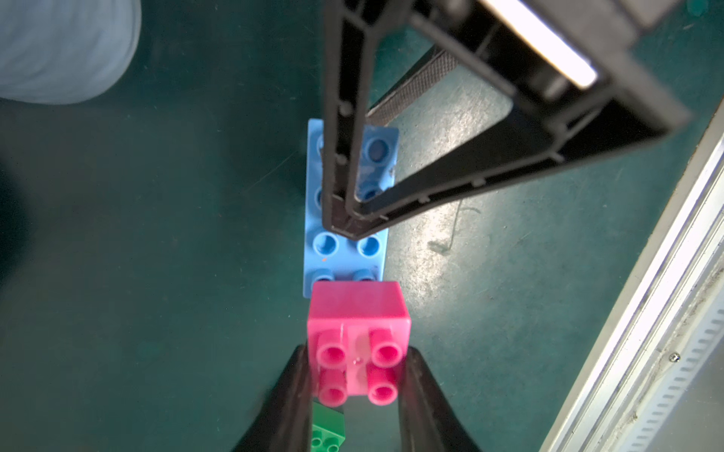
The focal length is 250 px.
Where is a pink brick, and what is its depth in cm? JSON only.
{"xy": [358, 322], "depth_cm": 7.5}
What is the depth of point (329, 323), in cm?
7.4
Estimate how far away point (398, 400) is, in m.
0.068
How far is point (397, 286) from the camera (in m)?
0.087
